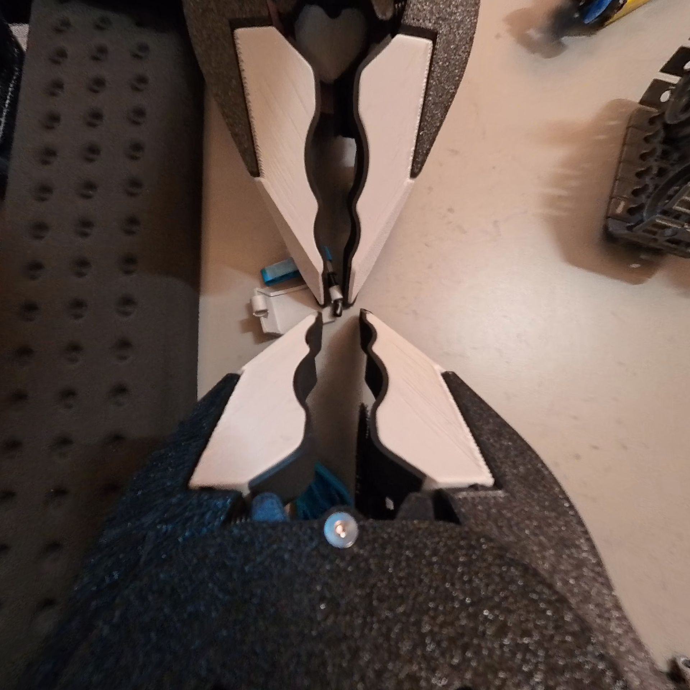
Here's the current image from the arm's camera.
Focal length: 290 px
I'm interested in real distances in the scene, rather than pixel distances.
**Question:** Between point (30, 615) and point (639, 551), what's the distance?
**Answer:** The segment joining point (30, 615) and point (639, 551) has a length of 27.0 cm.

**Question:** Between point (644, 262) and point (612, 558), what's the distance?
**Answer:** The segment joining point (644, 262) and point (612, 558) has a length of 15.3 cm.

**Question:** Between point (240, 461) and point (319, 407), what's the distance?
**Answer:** The segment joining point (240, 461) and point (319, 407) has a length of 8.5 cm.

